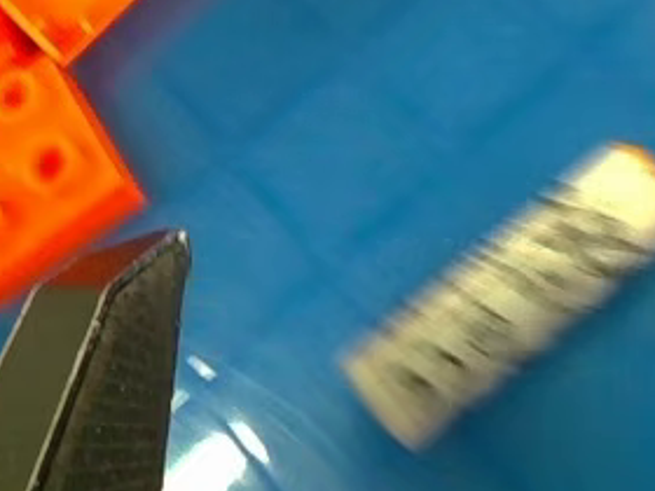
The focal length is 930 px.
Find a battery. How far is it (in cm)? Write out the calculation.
Position in the image: (515, 298)
Edge pixels: (483, 243), (557, 336)
Size in pixels = sqrt((557 - 483)^2 + (336 - 243)^2) = 119 px
True size: about 1.6 cm
Distance from the camera = focal length * true size / size in pixels = 930 * 1.6 / 119 = 12.5 cm
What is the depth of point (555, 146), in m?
0.134
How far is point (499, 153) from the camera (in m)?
0.137
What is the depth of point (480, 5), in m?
0.147
